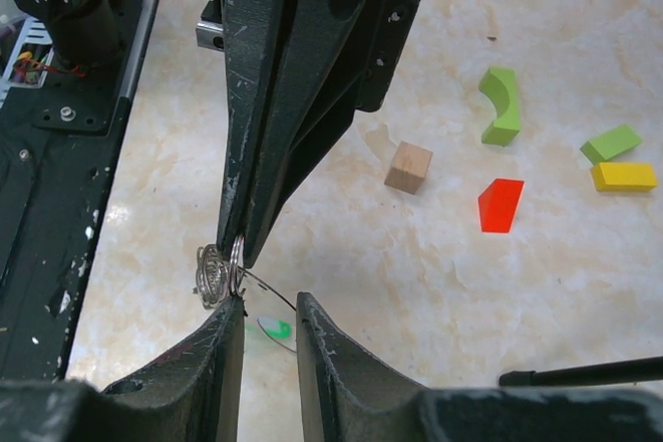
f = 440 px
If this photo were printed on thin paper, held up to a light and viewed from the back, on which side would the red wedge block at (500, 203) be: left or right? Format: JSON
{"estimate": "left"}
If the image gets a direction arrow showing which way the gripper must move to reach the red wedge block at (500, 203), does it point right or left? Format: JSON
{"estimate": "right"}
